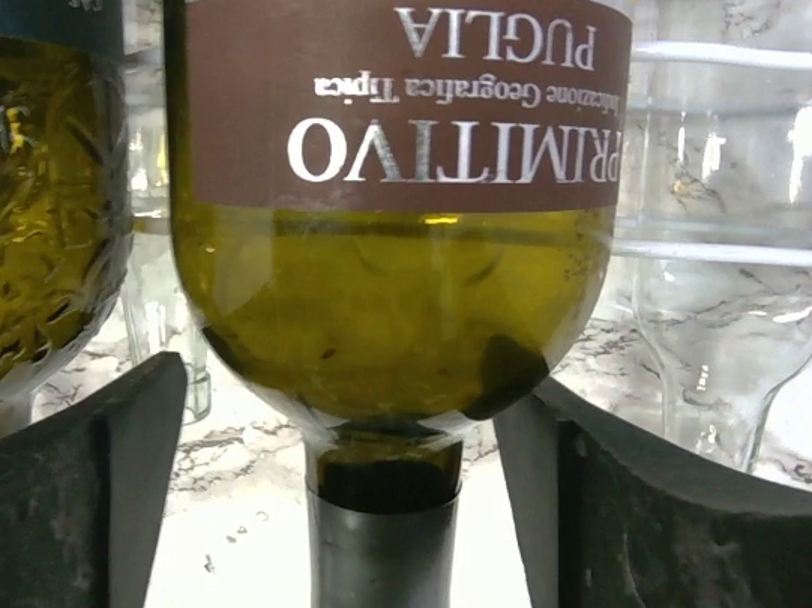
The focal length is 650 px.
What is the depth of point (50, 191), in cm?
11.0
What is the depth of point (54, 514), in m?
0.086
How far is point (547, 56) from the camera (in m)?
0.078
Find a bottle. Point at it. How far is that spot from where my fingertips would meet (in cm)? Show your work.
Where the fingertips would meet: pixel (340, 366), depth ≈ 14.9 cm
Bottle: pixel (398, 50), depth ≈ 7.4 cm
Ahead = object depth - fingertip depth = 7.4 - 14.9 = -7.5 cm
Right of the fingertips ≈ 0.9 cm
Down from the fingertips ≈ -4.5 cm
Distance = √(ahead² + right² + down²) = √((-7.5)² + 0.9² + (-4.5)²) = 8.8 cm
